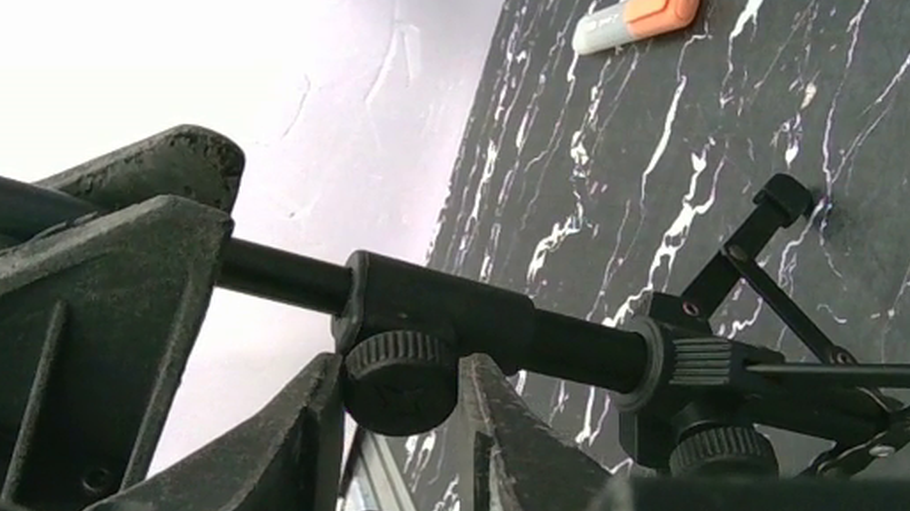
The camera's distance to the orange marker comes out to 0.37 m.
The TCP must translate sideways to align with the orange marker, by 0.12 m right.
